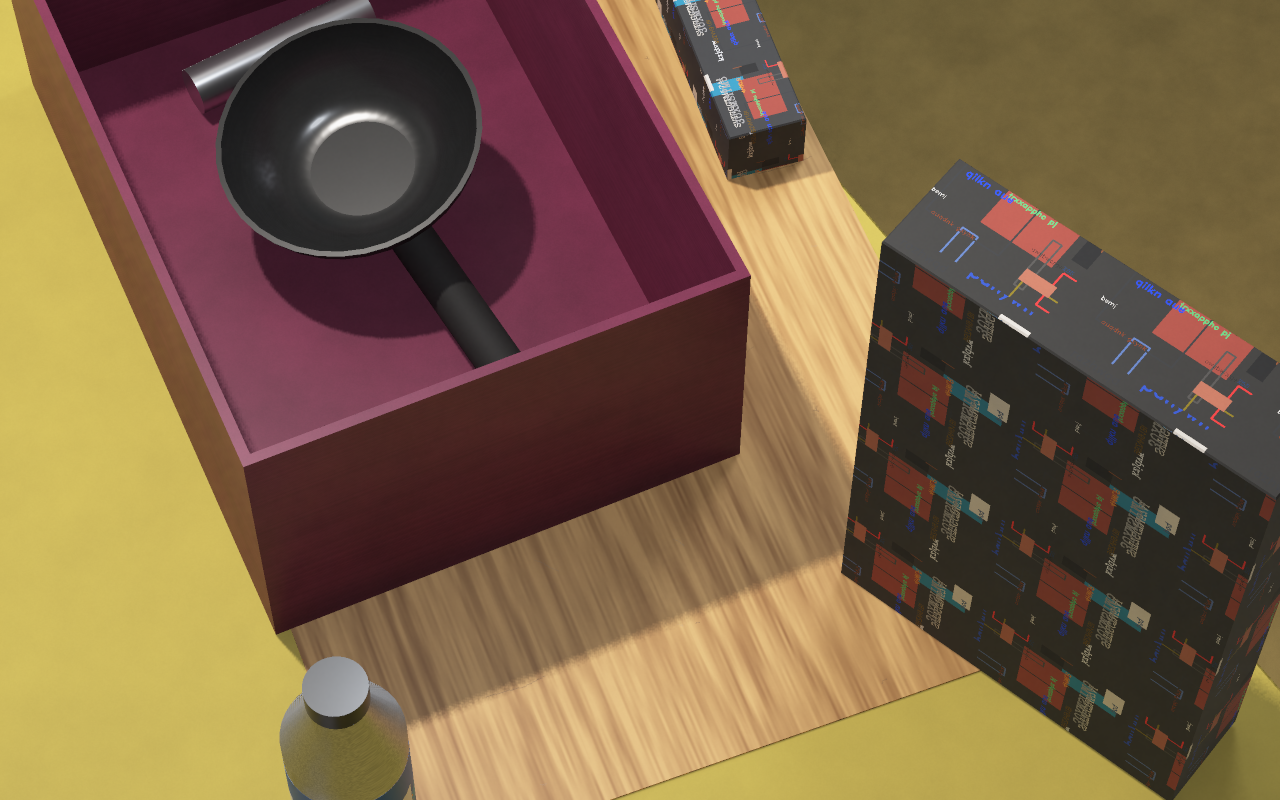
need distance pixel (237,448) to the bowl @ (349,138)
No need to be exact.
0.3 m
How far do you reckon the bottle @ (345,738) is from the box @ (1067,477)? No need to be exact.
0.3 m
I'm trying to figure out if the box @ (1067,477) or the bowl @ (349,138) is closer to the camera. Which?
the box
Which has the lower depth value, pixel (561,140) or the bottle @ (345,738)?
the bottle @ (345,738)
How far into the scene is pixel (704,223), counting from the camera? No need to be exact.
1.6 m
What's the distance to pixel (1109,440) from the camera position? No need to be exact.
1.4 m
